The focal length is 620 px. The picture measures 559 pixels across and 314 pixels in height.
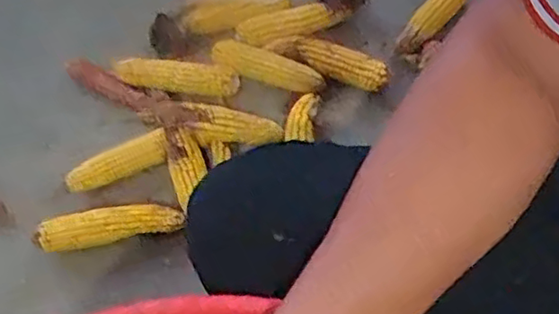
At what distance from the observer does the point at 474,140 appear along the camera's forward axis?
1.022ft

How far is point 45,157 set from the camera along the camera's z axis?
1153mm

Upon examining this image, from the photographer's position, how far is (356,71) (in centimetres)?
95.3

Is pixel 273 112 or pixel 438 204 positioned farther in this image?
pixel 273 112

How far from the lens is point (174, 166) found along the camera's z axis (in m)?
0.915

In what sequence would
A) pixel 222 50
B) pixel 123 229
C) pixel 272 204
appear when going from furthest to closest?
pixel 222 50 > pixel 123 229 > pixel 272 204

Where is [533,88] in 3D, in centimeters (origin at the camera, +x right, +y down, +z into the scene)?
(13.3, -3.7, 31.3)

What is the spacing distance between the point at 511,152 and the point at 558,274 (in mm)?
134

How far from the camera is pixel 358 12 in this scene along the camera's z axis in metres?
1.034

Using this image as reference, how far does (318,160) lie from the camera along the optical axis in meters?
0.419

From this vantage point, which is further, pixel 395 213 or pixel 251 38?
pixel 251 38

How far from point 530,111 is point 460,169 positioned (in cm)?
4.9

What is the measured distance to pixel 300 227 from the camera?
1.298 ft

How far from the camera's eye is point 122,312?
38.5cm

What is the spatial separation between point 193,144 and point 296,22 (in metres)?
0.285

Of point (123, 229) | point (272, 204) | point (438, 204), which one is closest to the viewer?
point (438, 204)

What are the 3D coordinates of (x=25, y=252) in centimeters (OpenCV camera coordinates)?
(-39.1, 15.1, 104.0)

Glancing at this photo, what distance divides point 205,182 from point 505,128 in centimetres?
19.6

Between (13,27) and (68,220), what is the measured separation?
0.475 m

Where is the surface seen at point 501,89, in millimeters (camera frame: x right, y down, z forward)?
(117, -36, 316)

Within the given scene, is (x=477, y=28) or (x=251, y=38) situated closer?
(x=477, y=28)

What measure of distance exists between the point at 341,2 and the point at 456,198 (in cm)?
77.2

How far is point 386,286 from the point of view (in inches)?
12.07
